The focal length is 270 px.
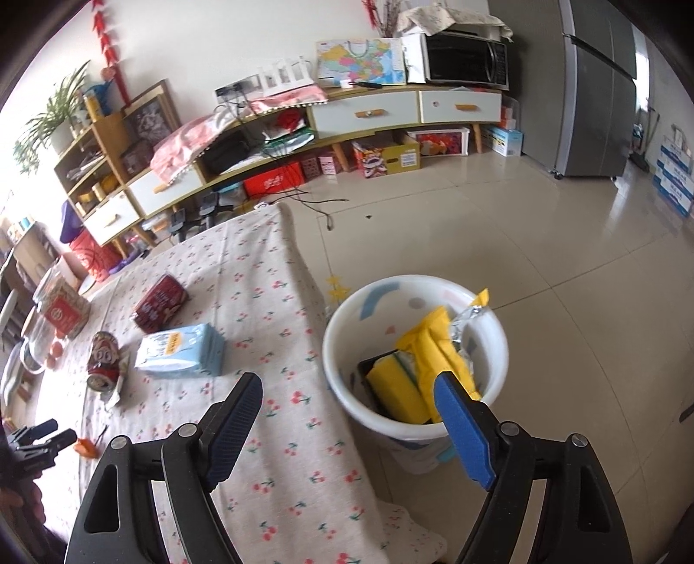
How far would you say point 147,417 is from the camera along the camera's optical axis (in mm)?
233

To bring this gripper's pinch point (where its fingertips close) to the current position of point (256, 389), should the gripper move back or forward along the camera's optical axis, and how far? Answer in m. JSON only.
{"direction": "back", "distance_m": 0.025}

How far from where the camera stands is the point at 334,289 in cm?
73.6

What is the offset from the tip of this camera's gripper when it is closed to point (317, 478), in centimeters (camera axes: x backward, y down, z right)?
(-5.4, 10.4, -2.7)

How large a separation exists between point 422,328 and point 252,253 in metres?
0.26

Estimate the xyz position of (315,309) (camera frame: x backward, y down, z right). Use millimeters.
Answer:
(-311, 5, -38)

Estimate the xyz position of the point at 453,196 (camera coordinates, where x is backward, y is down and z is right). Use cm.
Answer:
(-93.5, -43.0, 41.2)

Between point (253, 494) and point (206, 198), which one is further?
point (206, 198)

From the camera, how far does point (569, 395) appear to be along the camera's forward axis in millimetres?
430

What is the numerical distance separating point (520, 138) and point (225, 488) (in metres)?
1.77

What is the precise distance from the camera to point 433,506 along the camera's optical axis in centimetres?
37.6

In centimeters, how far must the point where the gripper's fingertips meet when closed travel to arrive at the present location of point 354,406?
10.2

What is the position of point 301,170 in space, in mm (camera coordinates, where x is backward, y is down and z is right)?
(-1139, -638, -225)

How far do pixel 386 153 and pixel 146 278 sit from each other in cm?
103.3

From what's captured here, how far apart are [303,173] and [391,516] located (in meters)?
1.30

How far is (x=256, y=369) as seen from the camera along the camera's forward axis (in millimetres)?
254

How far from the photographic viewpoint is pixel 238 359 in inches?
10.36

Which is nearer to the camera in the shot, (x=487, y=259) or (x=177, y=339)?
(x=177, y=339)

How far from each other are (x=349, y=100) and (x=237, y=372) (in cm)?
111.2

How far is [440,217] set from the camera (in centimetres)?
86.2

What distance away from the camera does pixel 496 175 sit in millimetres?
1013

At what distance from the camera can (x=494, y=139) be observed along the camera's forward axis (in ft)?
3.76

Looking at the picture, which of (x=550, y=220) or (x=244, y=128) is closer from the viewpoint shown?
(x=550, y=220)

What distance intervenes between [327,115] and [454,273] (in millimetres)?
827

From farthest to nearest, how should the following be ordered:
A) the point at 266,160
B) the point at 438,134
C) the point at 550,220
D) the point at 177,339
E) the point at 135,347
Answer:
the point at 438,134
the point at 266,160
the point at 550,220
the point at 135,347
the point at 177,339

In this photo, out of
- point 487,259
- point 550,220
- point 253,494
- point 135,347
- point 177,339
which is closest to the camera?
point 253,494

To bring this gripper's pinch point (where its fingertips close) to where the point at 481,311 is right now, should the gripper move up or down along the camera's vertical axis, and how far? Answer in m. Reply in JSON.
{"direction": "up", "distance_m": 0.030}
